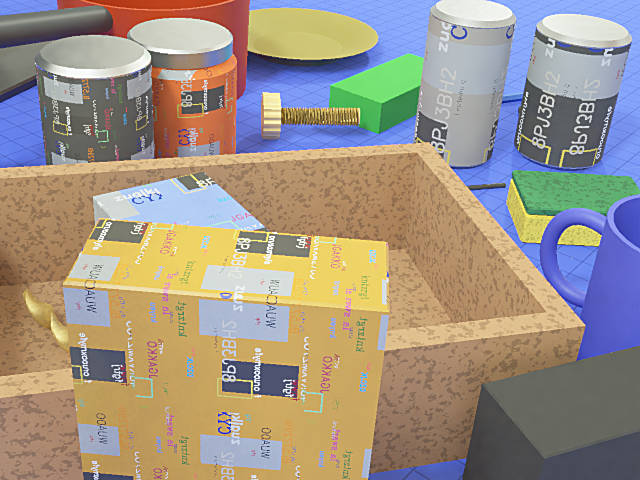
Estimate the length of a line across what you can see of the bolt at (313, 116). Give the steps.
Physical size: about 8.4 cm
Opposite edges: (261, 116), (359, 116)
Size in the image = 359 - 261 = 98 px
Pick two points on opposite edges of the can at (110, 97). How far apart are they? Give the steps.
Physical size: about 7.1 cm
Opposite edges: (39, 101), (151, 95)
Size in the image = sqrt((151 - 39)^2 + (101 - 95)^2) = 112 px
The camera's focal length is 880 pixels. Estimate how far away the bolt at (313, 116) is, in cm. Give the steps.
Distance = focal length * physical size / size in the image = 880 * 8.4 / 98 = 75.4 cm
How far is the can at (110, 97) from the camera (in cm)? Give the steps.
Distance = focal length * physical size / size in the image = 880 * 7.1 / 112 = 55.8 cm
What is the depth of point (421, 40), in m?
0.984
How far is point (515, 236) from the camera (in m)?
0.623
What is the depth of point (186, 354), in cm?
25.6
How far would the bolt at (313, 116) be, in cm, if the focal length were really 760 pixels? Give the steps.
Distance = focal length * physical size / size in the image = 760 * 8.4 / 98 = 65.1 cm
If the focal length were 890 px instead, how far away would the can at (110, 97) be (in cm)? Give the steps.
Distance = focal length * physical size / size in the image = 890 * 7.1 / 112 = 56.4 cm
